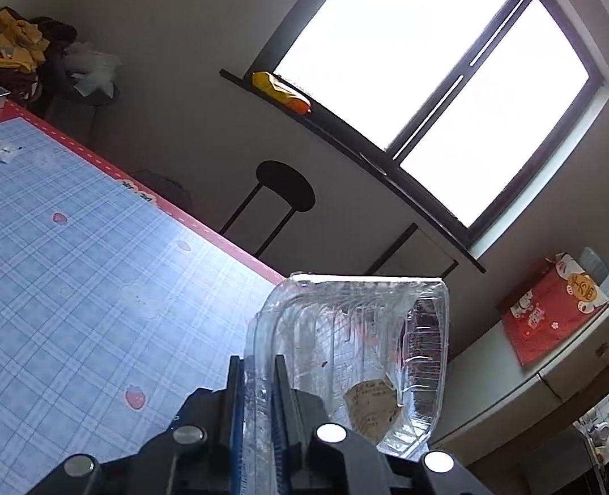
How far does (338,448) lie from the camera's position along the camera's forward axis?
0.216 feet

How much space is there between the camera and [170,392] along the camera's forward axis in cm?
36.8

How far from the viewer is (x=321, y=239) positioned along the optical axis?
160.6 cm

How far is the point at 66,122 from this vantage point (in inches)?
43.16

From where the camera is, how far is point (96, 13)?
3.210ft

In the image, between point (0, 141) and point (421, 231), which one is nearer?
point (0, 141)

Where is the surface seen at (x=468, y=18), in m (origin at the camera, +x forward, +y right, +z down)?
(1.218, 0.790, -1.056)

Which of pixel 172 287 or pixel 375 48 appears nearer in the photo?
pixel 172 287

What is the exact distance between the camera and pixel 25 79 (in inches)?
26.47

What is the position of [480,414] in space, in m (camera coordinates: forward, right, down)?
(1.484, 0.942, 0.818)

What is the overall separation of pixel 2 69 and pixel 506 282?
2.386 m

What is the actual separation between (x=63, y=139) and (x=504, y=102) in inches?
71.35

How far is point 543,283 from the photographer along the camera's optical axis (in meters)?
1.582

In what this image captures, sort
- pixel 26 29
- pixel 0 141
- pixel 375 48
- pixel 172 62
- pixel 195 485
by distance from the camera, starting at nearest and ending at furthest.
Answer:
pixel 195 485 < pixel 0 141 < pixel 26 29 < pixel 172 62 < pixel 375 48

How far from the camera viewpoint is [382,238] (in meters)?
1.617

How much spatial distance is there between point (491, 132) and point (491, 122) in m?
0.054

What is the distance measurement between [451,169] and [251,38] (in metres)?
1.114
